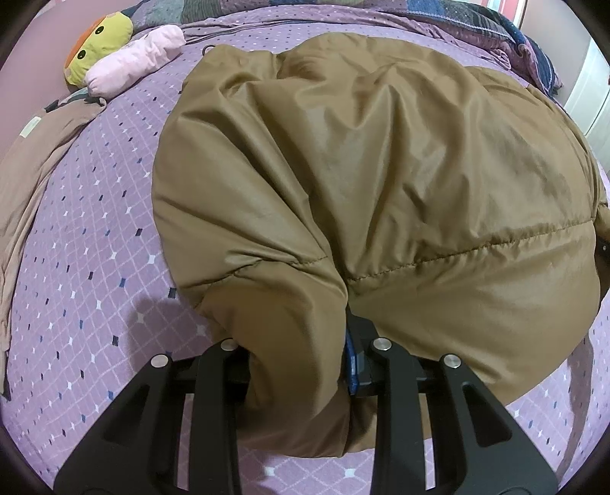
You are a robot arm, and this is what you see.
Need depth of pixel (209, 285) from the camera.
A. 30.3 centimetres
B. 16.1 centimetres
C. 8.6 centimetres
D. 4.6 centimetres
C. 8.6 centimetres
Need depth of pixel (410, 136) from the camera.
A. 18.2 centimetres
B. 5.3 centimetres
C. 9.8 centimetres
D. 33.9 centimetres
C. 9.8 centimetres
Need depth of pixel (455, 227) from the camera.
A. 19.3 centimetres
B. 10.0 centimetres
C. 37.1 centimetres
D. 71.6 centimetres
B. 10.0 centimetres
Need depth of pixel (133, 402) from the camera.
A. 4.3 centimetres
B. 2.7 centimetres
A. 4.3 centimetres
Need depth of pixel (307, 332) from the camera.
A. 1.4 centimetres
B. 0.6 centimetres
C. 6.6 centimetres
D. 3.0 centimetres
C. 6.6 centimetres
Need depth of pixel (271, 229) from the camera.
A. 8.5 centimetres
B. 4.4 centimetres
A. 8.5 centimetres
